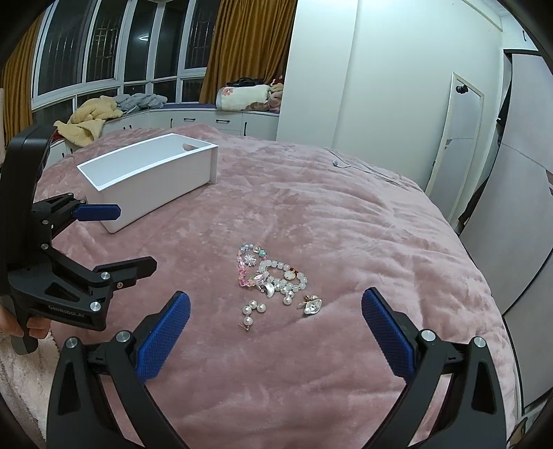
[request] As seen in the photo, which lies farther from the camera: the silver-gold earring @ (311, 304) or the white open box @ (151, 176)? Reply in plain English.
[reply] Comparing how far the silver-gold earring @ (311, 304) and the white open box @ (151, 176) are from the camera, the farther is the white open box.
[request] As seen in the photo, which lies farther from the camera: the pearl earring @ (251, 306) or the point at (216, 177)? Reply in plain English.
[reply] Comparing how far the pearl earring @ (251, 306) and the point at (216, 177) are from the camera, the farther is the point at (216, 177).
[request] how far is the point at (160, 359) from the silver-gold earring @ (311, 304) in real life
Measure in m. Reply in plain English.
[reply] Measured point to point, the silver-gold earring @ (311, 304) and the point at (160, 359) are 0.235 meters apart.
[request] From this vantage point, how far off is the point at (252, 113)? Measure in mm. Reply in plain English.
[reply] The depth of the point at (252, 113) is 1571 millimeters.
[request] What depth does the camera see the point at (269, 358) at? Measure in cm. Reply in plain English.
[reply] The distance from the camera to the point at (269, 358) is 21.2 centimeters.
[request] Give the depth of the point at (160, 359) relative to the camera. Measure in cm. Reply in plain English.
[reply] The point at (160, 359) is at a depth of 6.8 centimeters.
